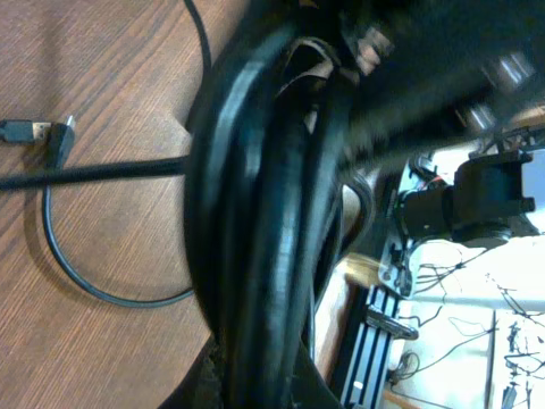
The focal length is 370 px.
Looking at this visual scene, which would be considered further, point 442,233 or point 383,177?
point 383,177

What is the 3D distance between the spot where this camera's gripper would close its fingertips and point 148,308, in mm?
228

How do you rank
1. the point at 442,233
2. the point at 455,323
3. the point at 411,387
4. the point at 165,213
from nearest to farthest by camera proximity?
the point at 165,213
the point at 442,233
the point at 455,323
the point at 411,387

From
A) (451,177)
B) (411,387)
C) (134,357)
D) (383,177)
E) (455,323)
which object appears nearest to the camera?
(134,357)

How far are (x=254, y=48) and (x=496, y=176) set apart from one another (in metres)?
0.356

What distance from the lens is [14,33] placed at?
269 mm

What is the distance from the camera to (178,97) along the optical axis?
340 mm

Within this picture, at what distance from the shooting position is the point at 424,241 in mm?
448

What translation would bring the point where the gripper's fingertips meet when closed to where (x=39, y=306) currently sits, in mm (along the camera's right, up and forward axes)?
(-160, -37, 157)

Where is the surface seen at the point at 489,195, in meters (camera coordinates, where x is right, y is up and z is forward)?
(0.207, 0.008, 0.355)

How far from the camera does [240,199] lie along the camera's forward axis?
0.070 metres

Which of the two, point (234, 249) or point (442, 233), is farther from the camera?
point (442, 233)

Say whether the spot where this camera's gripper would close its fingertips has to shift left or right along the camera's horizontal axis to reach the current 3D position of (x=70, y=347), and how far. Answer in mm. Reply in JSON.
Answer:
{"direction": "left", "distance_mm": 142}

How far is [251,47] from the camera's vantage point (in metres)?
0.074

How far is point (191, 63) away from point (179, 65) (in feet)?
0.043

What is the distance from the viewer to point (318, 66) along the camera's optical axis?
0.258 feet

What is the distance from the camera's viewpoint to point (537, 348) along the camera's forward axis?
140.0cm

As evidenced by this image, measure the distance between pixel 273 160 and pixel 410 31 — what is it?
38 mm

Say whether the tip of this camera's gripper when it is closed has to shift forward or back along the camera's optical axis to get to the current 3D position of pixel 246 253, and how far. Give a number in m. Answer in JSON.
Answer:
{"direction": "back", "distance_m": 0.026}

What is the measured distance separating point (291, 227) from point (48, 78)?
29.2 centimetres

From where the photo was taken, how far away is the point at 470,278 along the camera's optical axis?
1.539m

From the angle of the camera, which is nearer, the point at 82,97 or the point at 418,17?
the point at 418,17

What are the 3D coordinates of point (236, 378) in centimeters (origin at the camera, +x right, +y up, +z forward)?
(-0.6, -2.9, 6.1)

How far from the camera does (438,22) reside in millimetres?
72

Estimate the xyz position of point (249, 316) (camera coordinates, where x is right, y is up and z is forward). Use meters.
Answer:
(-0.004, -0.020, 0.065)

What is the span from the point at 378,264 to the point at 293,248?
38.0 centimetres

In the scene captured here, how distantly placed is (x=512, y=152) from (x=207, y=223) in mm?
371
